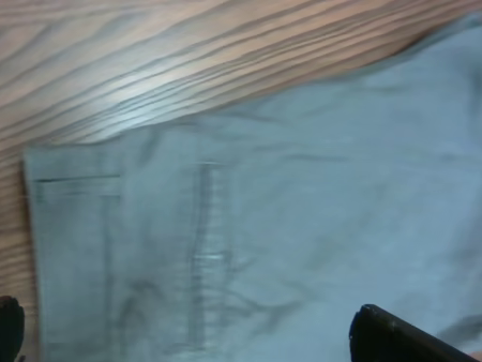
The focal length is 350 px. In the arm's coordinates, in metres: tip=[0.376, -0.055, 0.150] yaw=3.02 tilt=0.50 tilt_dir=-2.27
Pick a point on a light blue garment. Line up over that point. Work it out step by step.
Light blue garment: at (320, 199)
Where the gripper would land: (124, 230)
Offset right in the picture ≈ 0.166 m
Offset up in the picture ≈ 0.021 m
Picture right, in the arm's axes = (cos(yaw), sin(yaw)) = (cos(3.02), sin(3.02)) = (-0.993, 0.121)
Picture up, in the arm's axes = (-sin(yaw), cos(yaw)) = (-0.121, -0.993)
Move = offset right × picture right + offset up × picture up = 0.166 × (-0.993, 0.121) + 0.021 × (-0.121, -0.993) = (-0.167, -0.001) m
New position = tip + move = (0.376, -0.055) + (-0.167, -0.001) = (0.209, -0.056) m
Length of the move = √((-0.167)² + (-0.001)²) = 0.167 m
Lined up before moving (within 0.02 m)? 0.167 ≥ 0.02, so no
